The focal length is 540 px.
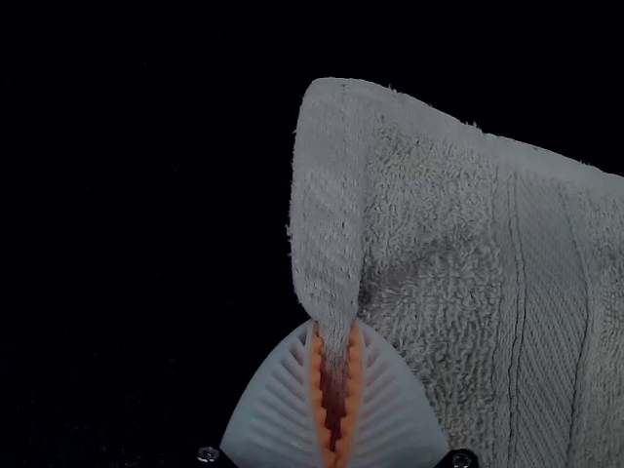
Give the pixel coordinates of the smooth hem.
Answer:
[327, 186]

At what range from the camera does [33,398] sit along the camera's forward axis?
12.1cm
